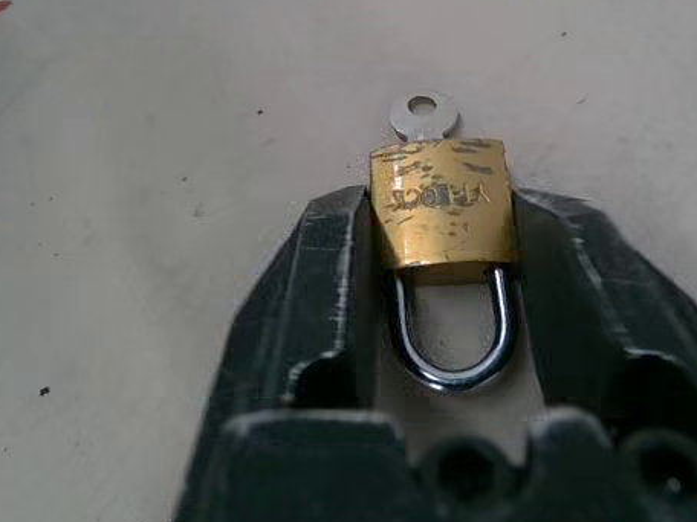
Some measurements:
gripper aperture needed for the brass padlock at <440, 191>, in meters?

0.022 meters.

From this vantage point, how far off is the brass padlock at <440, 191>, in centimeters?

9.9 centimeters.

